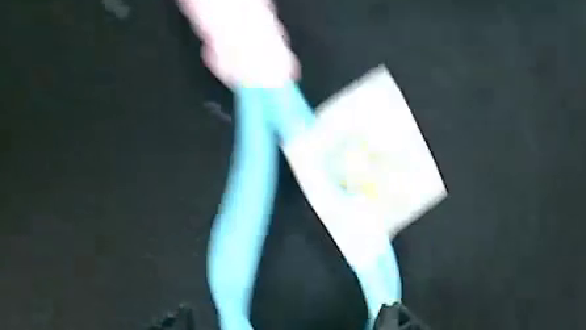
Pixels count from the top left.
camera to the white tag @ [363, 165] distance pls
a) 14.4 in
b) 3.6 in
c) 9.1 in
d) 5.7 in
d
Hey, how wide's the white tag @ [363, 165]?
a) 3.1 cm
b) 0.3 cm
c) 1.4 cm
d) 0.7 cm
a
